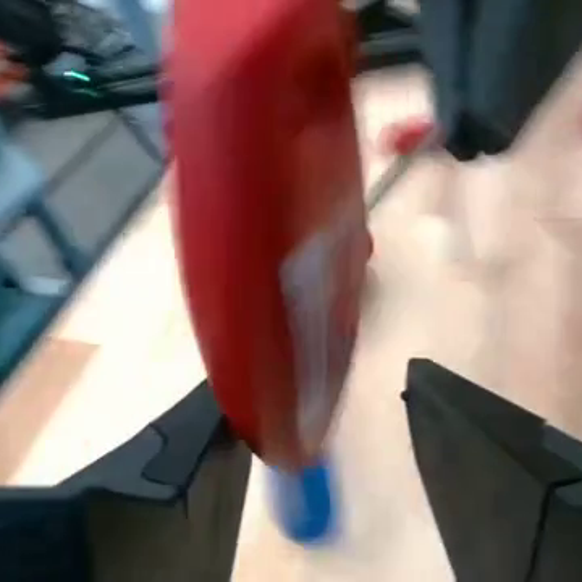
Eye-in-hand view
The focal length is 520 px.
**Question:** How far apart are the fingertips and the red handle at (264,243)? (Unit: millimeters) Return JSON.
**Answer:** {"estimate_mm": 56}

